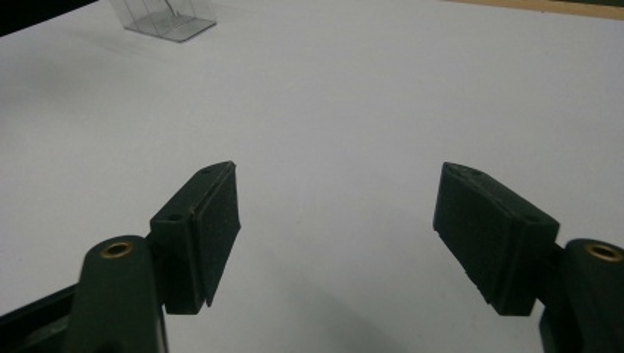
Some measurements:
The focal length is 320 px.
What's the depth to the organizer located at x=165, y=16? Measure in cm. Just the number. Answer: 34.1
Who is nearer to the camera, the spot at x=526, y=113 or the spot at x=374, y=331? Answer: spot at x=374, y=331
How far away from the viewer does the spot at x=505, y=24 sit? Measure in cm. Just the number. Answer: 30.0
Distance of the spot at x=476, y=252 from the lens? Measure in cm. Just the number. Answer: 8.6
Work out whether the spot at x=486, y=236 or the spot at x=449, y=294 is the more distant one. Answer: spot at x=449, y=294
